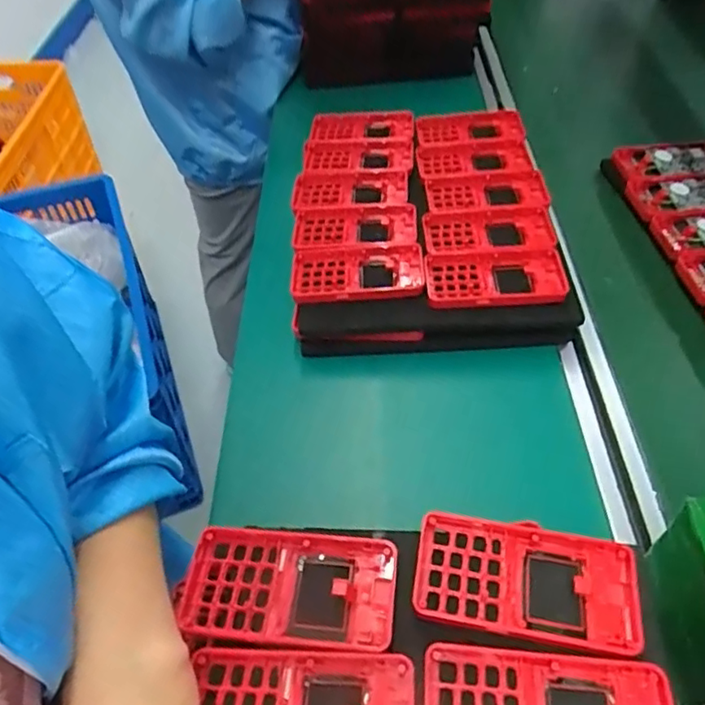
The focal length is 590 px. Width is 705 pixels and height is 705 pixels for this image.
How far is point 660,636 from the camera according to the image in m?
0.369

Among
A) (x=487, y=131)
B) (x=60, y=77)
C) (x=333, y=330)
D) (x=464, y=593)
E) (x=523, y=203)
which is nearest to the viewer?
(x=464, y=593)

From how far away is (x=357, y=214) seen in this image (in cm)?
62.4

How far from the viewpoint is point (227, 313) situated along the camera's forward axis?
4.143 feet

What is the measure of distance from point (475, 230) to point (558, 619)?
385mm

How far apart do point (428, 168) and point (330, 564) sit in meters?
0.471

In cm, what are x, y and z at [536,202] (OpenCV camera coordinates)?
(19.4, -15.8, 62.1)

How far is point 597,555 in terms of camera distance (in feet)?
1.158

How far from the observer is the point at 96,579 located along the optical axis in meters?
0.317

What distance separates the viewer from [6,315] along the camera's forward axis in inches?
10.63

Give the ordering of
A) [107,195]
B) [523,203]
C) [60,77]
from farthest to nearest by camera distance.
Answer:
[60,77], [107,195], [523,203]

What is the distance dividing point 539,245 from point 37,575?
0.489m

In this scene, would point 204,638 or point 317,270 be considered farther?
point 317,270

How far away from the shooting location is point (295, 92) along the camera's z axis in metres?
0.891

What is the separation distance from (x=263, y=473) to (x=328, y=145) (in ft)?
1.348

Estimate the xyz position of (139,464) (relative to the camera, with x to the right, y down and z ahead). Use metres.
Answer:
(-0.139, 0.073, 0.385)

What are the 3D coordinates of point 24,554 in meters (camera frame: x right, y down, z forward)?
(-0.143, 0.088, 0.257)

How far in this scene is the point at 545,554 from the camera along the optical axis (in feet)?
1.179

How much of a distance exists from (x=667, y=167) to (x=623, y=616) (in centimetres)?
61.8

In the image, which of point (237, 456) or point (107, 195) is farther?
point (107, 195)

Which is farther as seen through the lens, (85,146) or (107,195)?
(85,146)

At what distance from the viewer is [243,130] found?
0.904 metres

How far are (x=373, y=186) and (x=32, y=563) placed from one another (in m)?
0.508
